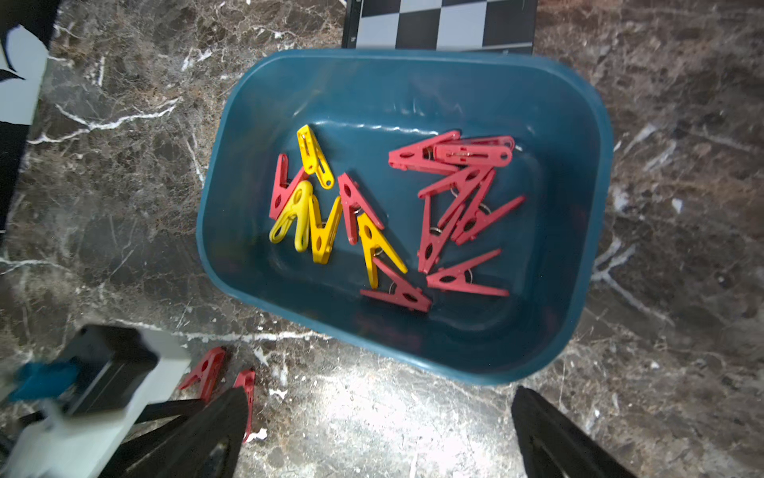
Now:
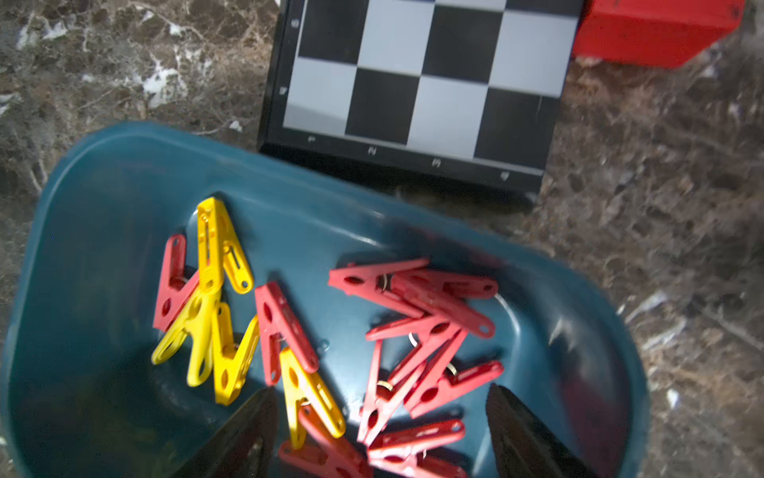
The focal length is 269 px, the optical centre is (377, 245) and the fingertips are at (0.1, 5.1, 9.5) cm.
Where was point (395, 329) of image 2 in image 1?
[438, 183]
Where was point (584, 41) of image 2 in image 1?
out of view
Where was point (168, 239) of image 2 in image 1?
[279, 156]
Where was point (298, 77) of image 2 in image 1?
[362, 31]
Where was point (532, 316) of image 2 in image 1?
[542, 157]
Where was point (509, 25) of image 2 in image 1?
out of view
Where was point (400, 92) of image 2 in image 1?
[428, 21]
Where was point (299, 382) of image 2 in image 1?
[372, 235]
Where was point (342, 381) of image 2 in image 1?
[403, 239]
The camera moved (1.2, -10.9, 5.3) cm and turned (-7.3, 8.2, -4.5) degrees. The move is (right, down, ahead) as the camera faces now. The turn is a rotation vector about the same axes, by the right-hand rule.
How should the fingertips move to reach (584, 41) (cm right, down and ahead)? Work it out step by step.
In image 1: out of view, so can't triangulate
Depth ≈ 13.4 cm
Right of the camera ≈ 10.3 cm
Down from the camera ≈ -9.5 cm
Offset = (right, down, depth) - fingertips = (10.3, -9.5, 13.4) - (0.1, 5.1, 9.5) = (10.2, -14.6, 3.9) cm
Between the fingers? no
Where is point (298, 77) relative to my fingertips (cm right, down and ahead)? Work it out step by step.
In image 1: (362, 31)
Lens distortion: small, but non-square pixels can throw off triangulation
Depth ≈ 13.7 cm
Right of the camera ≈ -4.1 cm
Down from the camera ≈ -8.0 cm
Offset = (right, down, depth) - fingertips = (-4.1, -8.0, 13.7) - (0.1, 5.1, 9.5) = (-4.2, -13.1, 4.2) cm
Between the fingers? no
